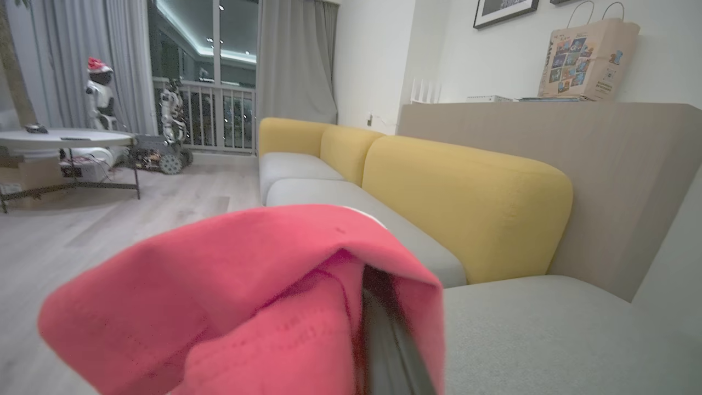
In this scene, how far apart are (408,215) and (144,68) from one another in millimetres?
3433

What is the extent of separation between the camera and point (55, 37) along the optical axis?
95.87 inches

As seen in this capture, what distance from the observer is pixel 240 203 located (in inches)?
85.44

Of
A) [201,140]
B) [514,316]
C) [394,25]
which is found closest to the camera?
[514,316]

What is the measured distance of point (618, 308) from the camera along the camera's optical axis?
0.661 m

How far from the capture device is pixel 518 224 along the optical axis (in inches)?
30.93

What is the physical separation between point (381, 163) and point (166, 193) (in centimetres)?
179.9

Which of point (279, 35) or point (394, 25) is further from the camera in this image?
point (279, 35)

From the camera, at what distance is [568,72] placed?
1.004 metres

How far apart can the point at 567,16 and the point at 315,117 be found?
105.35 inches

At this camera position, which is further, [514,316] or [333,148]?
[333,148]

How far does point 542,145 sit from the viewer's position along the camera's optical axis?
956 mm

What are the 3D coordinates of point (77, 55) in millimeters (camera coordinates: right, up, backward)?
(-2703, 1419, -2585)

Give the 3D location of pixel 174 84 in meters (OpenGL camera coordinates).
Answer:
(-1.846, 1.190, -2.834)

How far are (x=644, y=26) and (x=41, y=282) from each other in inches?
96.22

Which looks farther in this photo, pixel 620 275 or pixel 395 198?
pixel 395 198

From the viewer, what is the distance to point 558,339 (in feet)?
1.771

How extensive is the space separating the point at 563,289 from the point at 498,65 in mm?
1314

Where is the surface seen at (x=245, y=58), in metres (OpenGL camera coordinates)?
(-1.364, 1.817, -3.534)

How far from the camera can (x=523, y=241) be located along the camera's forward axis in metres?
0.803

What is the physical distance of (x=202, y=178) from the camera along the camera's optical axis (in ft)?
9.132

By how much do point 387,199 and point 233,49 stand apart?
326.2cm

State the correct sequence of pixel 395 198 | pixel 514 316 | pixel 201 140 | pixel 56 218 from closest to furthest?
pixel 514 316 → pixel 395 198 → pixel 56 218 → pixel 201 140
